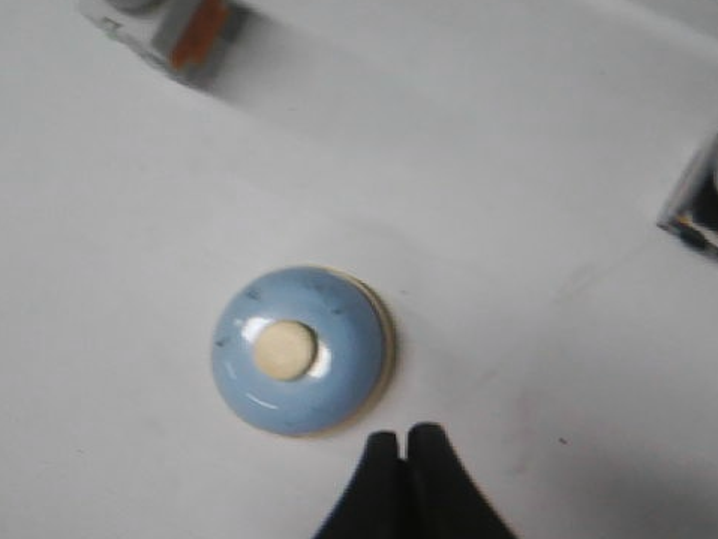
Estimate the camera's range to the point at (x=714, y=307). -> 10.1 inches.
Does the point at (x=703, y=172) lie beyond 6 inches of the camera? Reply YES or NO. -> YES.
what is distance between the point at (x=607, y=181) and the point at (x=703, y=172) -> 1.7 inches.
what is distance of the point at (x=114, y=211) to the camera -> 11.4 inches.
Camera distance of the point at (x=87, y=241)? -> 11.4 inches.
What's the depth to the point at (x=63, y=524)? -> 10.8 inches.
Give me the depth of the point at (x=405, y=339). -> 10.6 inches.
depth of the point at (x=607, y=181) -> 10.5 inches.
